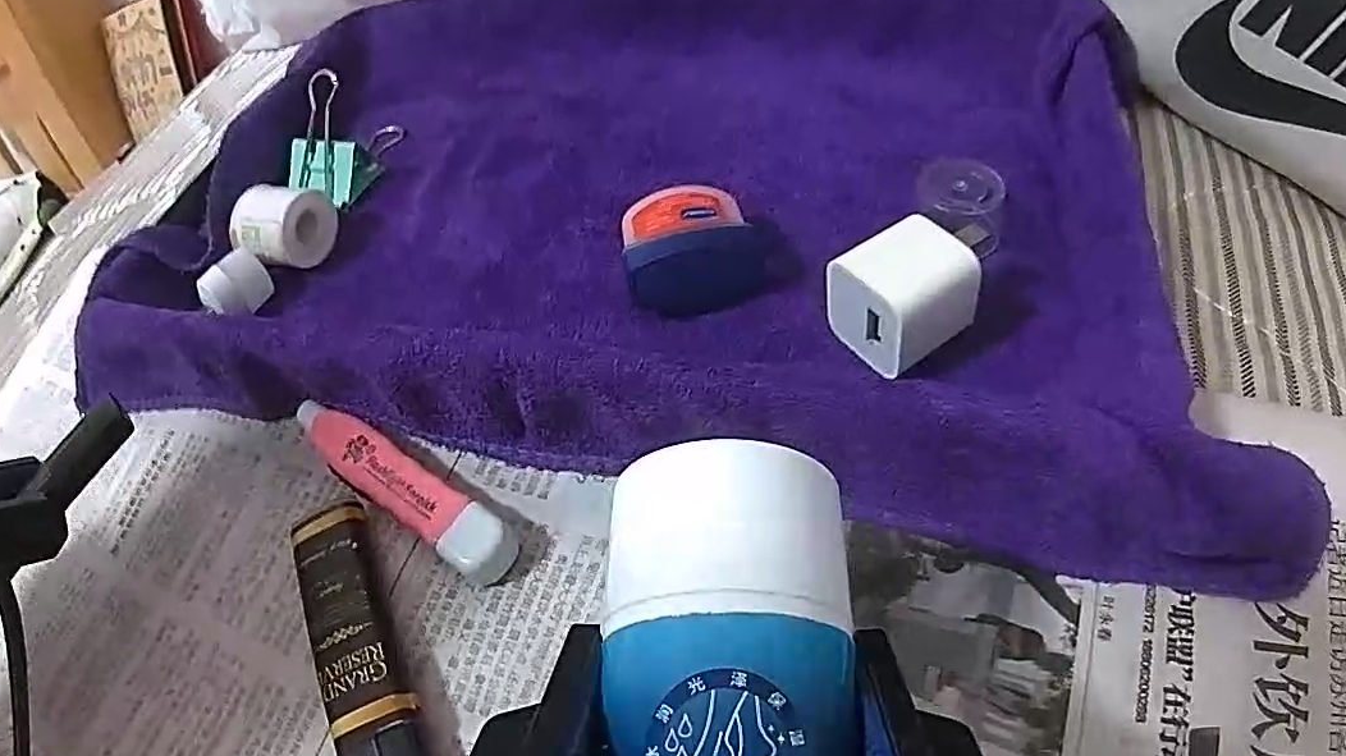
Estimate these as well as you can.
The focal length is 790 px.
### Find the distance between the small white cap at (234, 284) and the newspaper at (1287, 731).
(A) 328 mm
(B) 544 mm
A

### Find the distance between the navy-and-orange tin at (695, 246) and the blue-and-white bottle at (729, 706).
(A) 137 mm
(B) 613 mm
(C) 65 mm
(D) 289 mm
A

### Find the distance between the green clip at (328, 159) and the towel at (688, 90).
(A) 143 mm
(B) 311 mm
A

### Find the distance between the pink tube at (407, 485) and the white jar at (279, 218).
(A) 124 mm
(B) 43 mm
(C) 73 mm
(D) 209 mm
A

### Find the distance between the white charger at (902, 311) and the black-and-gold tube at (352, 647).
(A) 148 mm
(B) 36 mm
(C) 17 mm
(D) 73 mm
A

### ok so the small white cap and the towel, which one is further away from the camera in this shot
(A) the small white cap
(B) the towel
B

